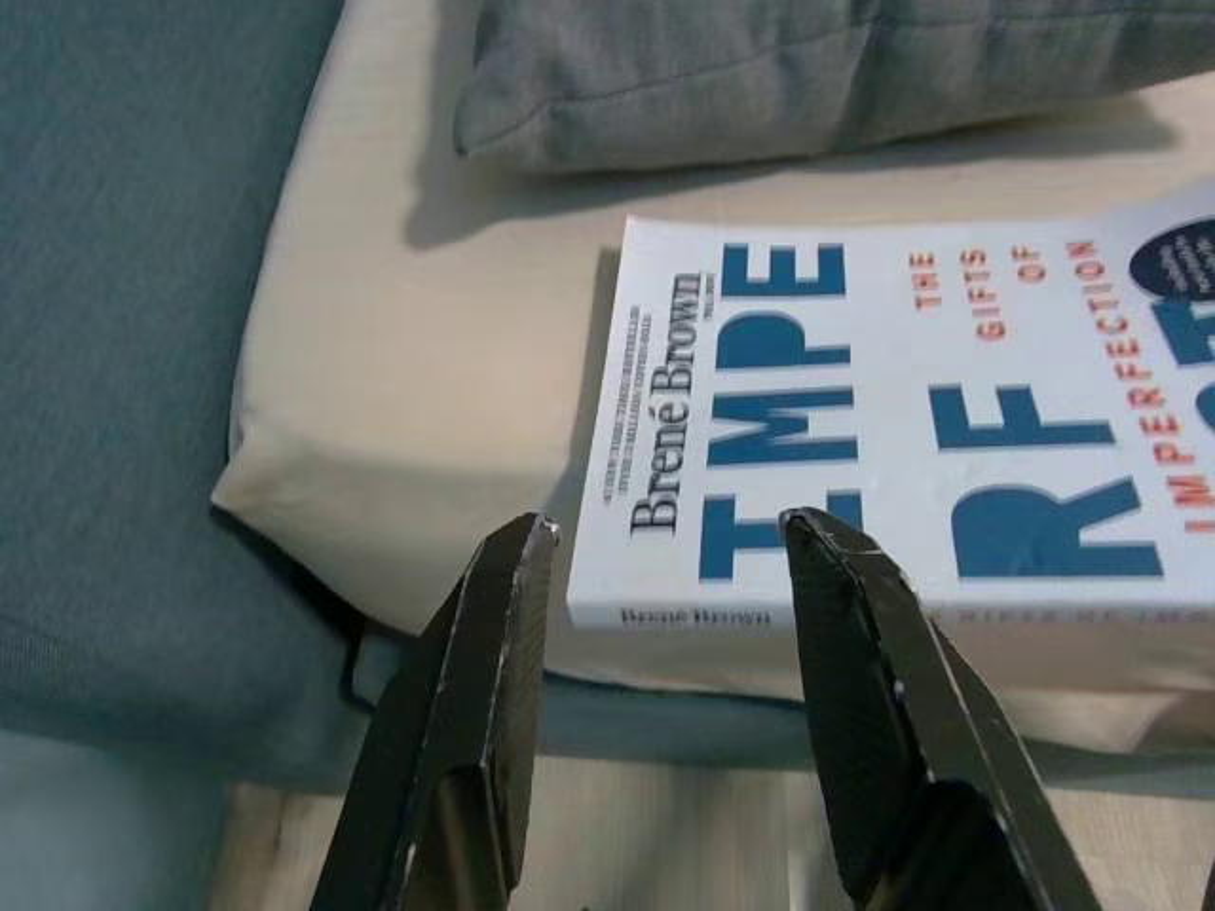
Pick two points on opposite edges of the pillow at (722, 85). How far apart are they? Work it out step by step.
True size ≈ 22.2 cm
Endpoints: (469, 85), (1147, 85)
Size in pixels = 1147 − 469 = 678 px
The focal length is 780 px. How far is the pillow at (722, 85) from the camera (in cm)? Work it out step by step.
Depth = focal length × true size / size in pixels = 780 × 22.2 / 678 = 25.5 cm
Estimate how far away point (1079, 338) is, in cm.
22.9
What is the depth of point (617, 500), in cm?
22.1
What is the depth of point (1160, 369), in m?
0.220
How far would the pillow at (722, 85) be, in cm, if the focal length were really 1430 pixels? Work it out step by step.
Depth = focal length × true size / size in pixels = 1430 × 22.2 / 678 = 46.8 cm
